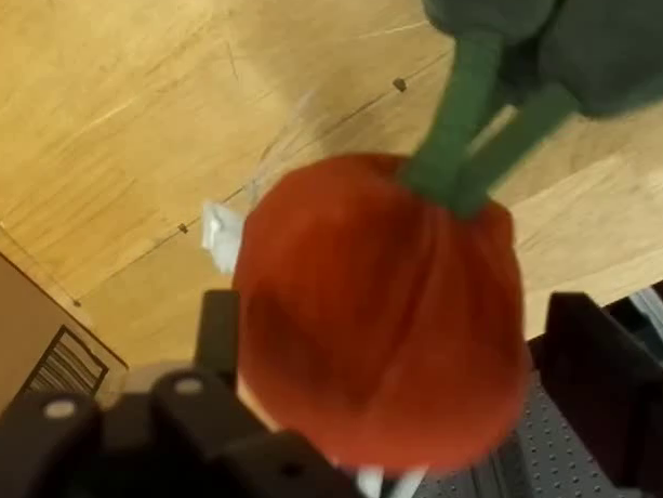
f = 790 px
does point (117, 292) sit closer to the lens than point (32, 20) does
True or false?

false

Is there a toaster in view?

No, there isn't one.

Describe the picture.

A red, rounded fabric object with green strips at its top is in front of a dark gripper, above a light wooden surface with a cardboard box at the left.

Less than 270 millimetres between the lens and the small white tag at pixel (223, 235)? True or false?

false

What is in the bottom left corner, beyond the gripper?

A brown cardboard box

